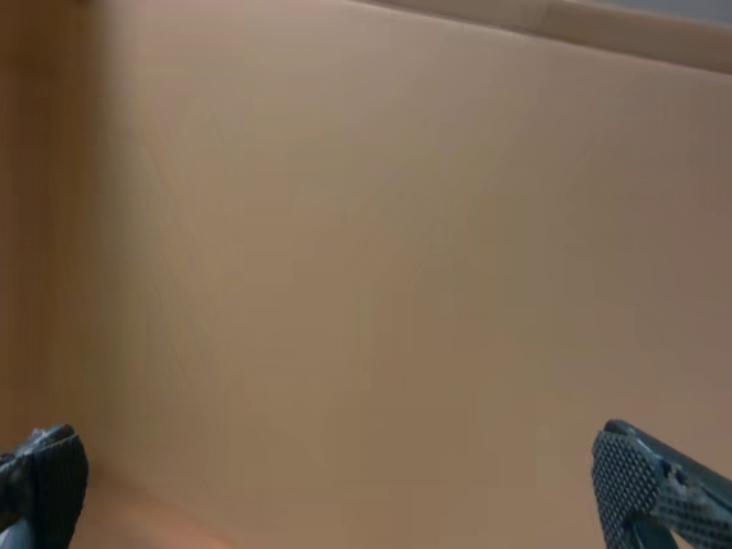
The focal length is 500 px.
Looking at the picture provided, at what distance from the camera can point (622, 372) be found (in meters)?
0.472

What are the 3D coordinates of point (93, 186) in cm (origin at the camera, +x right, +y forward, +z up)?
(-37.5, 66.0, 12.1)

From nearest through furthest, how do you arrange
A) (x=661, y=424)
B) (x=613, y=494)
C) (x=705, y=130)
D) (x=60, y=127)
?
(x=613, y=494) < (x=705, y=130) < (x=661, y=424) < (x=60, y=127)

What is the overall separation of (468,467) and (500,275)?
22.2 centimetres

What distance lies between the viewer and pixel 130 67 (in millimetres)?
613

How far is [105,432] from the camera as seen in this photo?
0.786 m

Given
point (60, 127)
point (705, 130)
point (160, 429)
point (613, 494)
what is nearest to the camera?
point (613, 494)

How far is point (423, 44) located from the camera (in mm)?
481

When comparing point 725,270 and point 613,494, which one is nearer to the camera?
point 613,494

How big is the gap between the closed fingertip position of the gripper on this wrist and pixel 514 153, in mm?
426

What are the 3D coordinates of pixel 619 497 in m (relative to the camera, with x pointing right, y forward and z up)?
(0.043, 0.085, -0.038)

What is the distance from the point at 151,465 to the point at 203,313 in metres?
0.299

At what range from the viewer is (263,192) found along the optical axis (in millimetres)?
582

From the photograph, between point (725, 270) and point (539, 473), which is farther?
point (539, 473)

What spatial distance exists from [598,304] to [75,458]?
465mm

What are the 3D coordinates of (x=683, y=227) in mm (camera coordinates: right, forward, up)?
(269, 430, 39)

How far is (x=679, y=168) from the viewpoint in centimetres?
42.2

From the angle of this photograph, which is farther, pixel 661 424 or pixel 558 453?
pixel 558 453

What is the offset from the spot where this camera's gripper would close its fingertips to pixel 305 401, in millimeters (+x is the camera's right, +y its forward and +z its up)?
(-71, 526, -126)

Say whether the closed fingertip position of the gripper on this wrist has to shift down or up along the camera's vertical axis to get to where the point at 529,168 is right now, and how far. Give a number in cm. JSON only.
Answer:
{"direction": "up", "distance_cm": 13.2}

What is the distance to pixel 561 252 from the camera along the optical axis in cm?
47.0

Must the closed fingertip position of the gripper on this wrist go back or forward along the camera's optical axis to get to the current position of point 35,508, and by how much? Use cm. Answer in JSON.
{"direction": "back", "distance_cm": 1.7}

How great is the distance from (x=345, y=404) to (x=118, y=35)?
54.0 centimetres

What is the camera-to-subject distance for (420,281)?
53.0 centimetres

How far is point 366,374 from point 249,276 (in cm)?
18.8

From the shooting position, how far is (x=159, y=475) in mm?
761

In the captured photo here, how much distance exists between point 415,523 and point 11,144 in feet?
2.216
